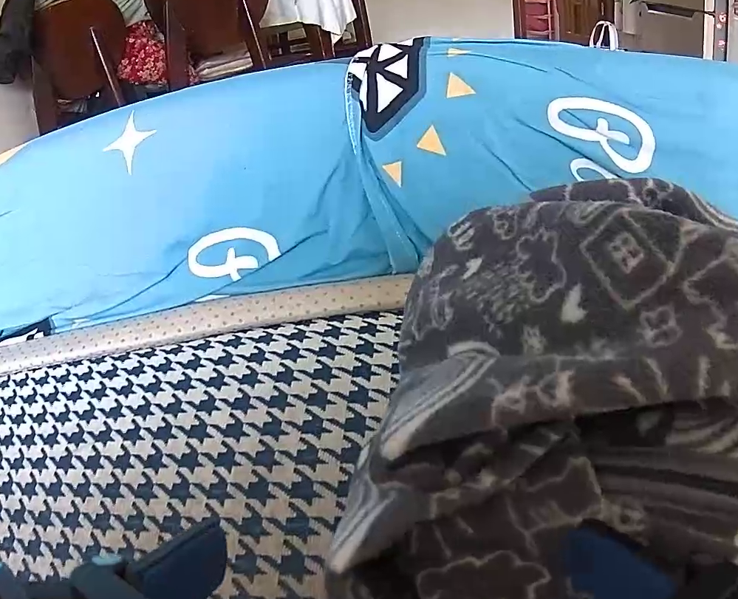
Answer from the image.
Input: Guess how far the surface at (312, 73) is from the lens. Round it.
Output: 40 centimetres
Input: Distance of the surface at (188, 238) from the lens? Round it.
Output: 43 centimetres
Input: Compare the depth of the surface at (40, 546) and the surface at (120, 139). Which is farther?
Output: The surface at (120, 139)
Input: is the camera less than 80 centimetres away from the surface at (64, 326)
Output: Yes
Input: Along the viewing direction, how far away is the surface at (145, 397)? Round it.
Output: 36 centimetres
